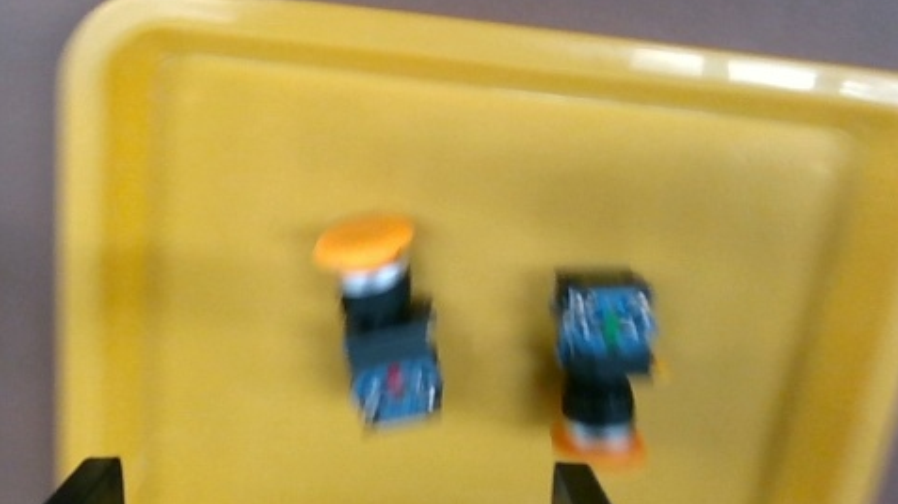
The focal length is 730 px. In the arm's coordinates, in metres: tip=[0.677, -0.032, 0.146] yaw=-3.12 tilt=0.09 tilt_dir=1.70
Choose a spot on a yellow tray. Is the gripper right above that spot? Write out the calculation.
Yellow tray: pixel (784, 196)
Spot straight below the gripper: (358, 300)
Gap right in the image ≈ 0.177 m
Gap up in the image ≈ 0.034 m
Image right, in the arm's axes = (cos(yaw), sin(yaw)) = (cos(-3.12), sin(-3.12)) = (-1.000, -0.022)
Image up, in the arm's axes = (-sin(yaw), cos(yaw)) = (0.022, -1.000)
Move = gap right × image right + gap up × image up = 0.177 × (-1.000, -0.022) + 0.034 × (0.022, -1.000) = (-0.176, -0.038) m
Goal = tip + move = (0.677, -0.032) + (-0.176, -0.038) = (0.501, -0.070) m
Distance to move = √((-0.176)² + (-0.038)²) = 0.180 m
Lined up (within 0.02 m)? 0.180 ≥ 0.02, so no
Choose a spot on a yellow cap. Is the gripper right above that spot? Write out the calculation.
Yellow cap: pixel (360, 243)
Spot straight below the gripper: (358, 300)
Gap right in the image ≈ 0.001 m
Gap up in the image ≈ 0.023 m
Image right, in the arm's axes = (cos(yaw), sin(yaw)) = (cos(-3.12), sin(-3.12)) = (-1.000, -0.022)
Image up, in the arm's axes = (-sin(yaw), cos(yaw)) = (0.022, -1.000)
Move = gap right × image right + gap up × image up = 0.001 × (-1.000, -0.022) + 0.023 × (0.022, -1.000) = (0.000, -0.023) m
Goal = tip + move = (0.677, -0.032) + (0.000, -0.023) = (0.677, -0.055) m
Distance to move = √(0.000² + (-0.023)²) = 0.023 m
Lined up (within 0.02 m)? 0.023 ≥ 0.02, so no
